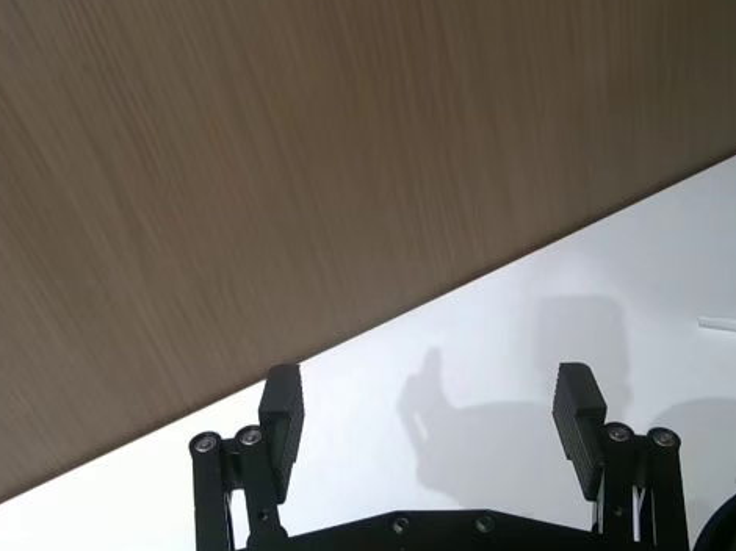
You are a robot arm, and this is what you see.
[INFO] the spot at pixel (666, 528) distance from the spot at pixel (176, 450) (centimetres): 31.3
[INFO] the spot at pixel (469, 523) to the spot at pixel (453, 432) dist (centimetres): 21.0
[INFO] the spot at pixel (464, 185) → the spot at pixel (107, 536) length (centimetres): 29.6
